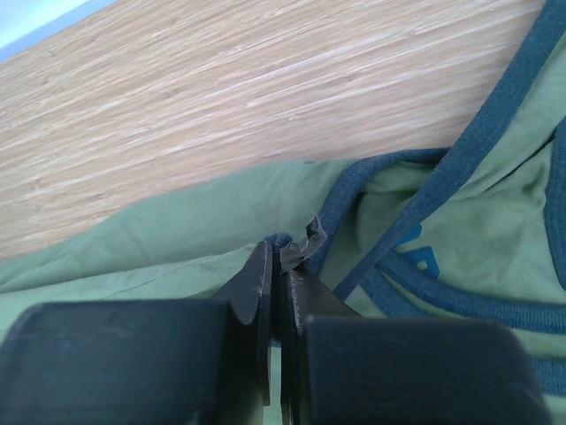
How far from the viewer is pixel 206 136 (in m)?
0.278

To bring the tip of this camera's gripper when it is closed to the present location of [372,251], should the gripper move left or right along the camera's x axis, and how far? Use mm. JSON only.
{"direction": "right", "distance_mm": 54}

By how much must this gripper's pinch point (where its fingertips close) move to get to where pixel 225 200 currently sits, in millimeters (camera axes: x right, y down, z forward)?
(-40, -26, 105)

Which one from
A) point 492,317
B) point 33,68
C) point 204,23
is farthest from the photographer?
point 33,68

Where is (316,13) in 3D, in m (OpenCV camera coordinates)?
(0.024, -0.148, 0.256)

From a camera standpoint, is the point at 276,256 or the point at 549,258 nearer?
the point at 276,256

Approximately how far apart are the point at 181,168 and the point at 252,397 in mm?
241

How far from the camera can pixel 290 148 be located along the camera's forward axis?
0.250 m

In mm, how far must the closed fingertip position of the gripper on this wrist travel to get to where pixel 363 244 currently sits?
83

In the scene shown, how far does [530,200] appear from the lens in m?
0.189

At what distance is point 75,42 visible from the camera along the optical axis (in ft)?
1.154

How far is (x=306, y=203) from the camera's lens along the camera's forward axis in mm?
228

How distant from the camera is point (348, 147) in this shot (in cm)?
23.4

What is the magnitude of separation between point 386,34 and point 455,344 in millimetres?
249

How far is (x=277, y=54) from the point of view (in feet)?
0.865

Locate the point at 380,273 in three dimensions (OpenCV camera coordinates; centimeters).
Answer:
(5.8, 3.7, 21.0)

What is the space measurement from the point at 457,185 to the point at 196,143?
0.194 metres

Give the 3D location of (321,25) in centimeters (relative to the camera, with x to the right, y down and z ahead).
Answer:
(2.7, -13.7, 25.3)

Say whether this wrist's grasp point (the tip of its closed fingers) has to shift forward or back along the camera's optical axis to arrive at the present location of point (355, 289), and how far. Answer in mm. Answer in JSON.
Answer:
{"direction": "forward", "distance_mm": 62}

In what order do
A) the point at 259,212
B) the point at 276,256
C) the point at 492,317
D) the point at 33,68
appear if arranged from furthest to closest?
the point at 33,68
the point at 259,212
the point at 492,317
the point at 276,256

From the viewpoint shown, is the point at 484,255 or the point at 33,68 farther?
the point at 33,68

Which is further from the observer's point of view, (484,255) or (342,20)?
(342,20)

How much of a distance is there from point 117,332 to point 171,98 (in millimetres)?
296

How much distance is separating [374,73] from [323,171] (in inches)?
3.01

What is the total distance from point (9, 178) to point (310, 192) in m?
0.338

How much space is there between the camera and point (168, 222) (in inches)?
10.58

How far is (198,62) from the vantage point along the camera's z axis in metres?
0.291
